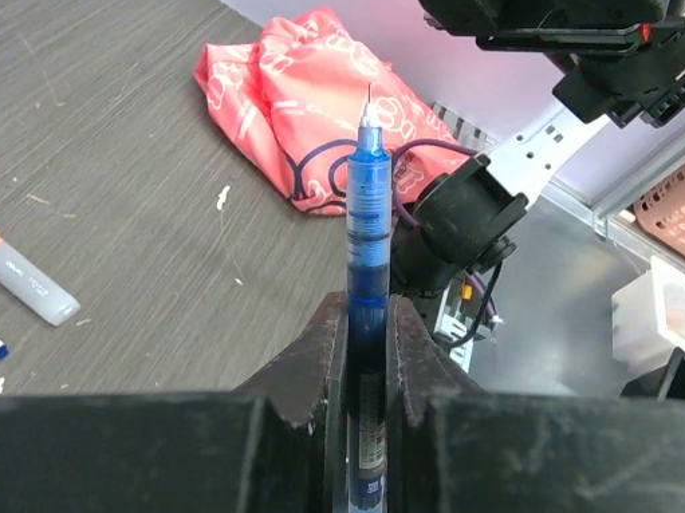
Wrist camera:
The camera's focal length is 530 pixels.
**Question:** How far does the camera sit from the point at (x=587, y=284)? Report lengths in inches. Number only.
**Answer:** 26.0

**Question:** How far from the camera would you say the point at (x=149, y=323) is? Report lengths in inches. Number only.
**Answer:** 16.2

**Question:** Give the range difference of the point at (x=468, y=114) relative to the point at (x=558, y=153). Report lengths in inches. Number only.
**Answer:** 12.4

